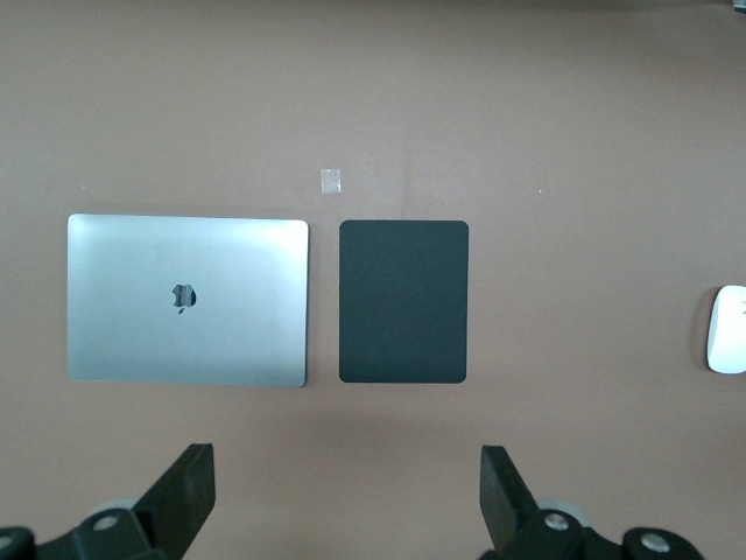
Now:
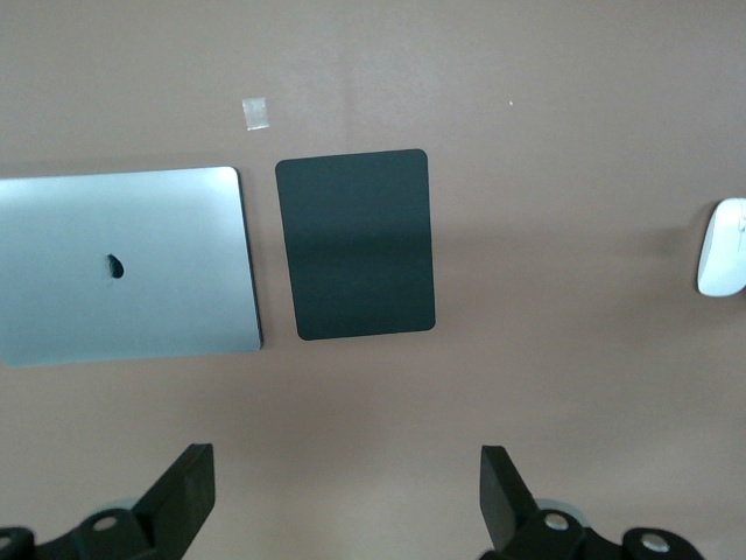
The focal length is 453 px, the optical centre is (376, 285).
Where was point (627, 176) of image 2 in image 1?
[639, 260]
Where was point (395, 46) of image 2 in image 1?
[449, 140]
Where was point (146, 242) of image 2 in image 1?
[220, 277]
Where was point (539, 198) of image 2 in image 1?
[562, 272]
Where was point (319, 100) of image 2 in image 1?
[384, 176]
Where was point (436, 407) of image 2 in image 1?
[461, 462]
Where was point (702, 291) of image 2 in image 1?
[712, 366]
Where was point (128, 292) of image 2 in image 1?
[195, 319]
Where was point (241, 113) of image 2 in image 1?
[318, 180]
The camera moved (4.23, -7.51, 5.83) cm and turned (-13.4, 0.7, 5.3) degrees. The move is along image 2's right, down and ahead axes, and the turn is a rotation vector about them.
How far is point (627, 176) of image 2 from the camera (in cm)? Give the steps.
Same point in image 1: (639, 260)
Lens distortion: small
With the camera's turn undone = (639, 260) rotated by (13.4, -0.7, -5.3) degrees = (635, 125)
Parallax in y = 125 − 176 = -51 px
Pixels from centre = 125 − 285 = -160 px
Depth = (focal length × move down − pixels from centre × move ahead) / parallax = (453 × (-7.51) − (-160) × 5.83) / (-51) = (-3402.03 − (-932.8)) / (-51) = -2469.23 / (-51) = 48.4 cm
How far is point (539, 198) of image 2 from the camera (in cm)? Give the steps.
Same point in image 1: (562, 272)
Lens distortion: small
With the camera's turn undone = (562, 272) rotated by (13.4, -0.7, -5.3) degrees = (556, 146)
Parallax in y = 146 − 198 = -52 px
Pixels from centre = 146 − 285 = -139 px
Depth = (focal length × move down − pixels from centre × move ahead) / parallax = (453 × (-7.51) − (-139) × 5.83) / (-52) = (-3402.03 − (-810.37)) / (-52) = -2591.66 / (-52) = 49.8 cm
